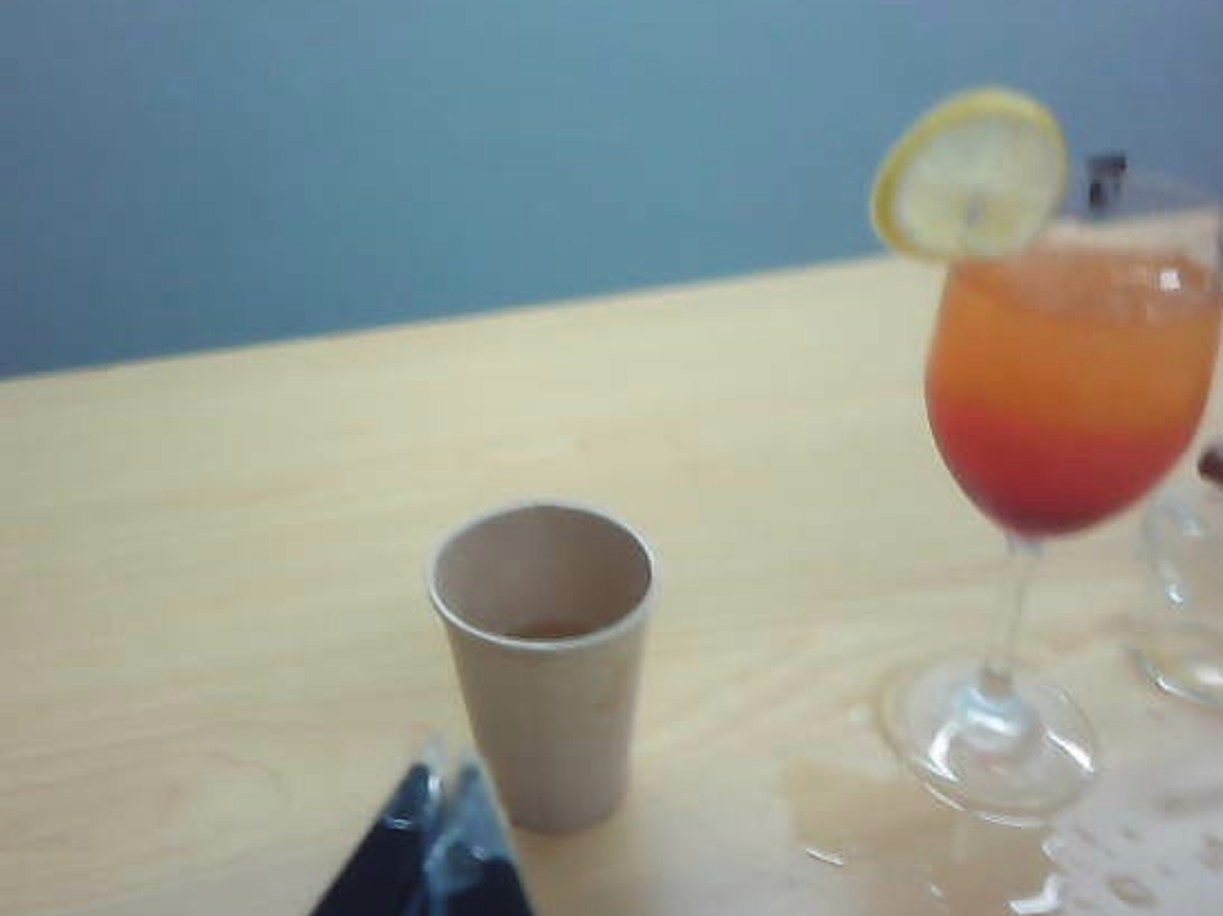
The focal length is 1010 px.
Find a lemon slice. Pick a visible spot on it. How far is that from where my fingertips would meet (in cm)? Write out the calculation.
Where the fingertips would meet: pixel (439, 808), depth ≈ 9.5 cm
Lemon slice: pixel (971, 184), depth ≈ 28.9 cm
Ahead = object depth − fingertip depth = 28.9 − 9.5 = 19.4 cm
Right of the fingertips ≈ 13.2 cm
Down from the fingertips ≈ -9.9 cm
Total distance = √(ahead² + right² + down²) = √(19.4² + 13.2² + (-9.9)²) = 25.5 cm
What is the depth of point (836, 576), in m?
0.462
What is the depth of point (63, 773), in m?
0.389
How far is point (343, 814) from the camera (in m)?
0.365
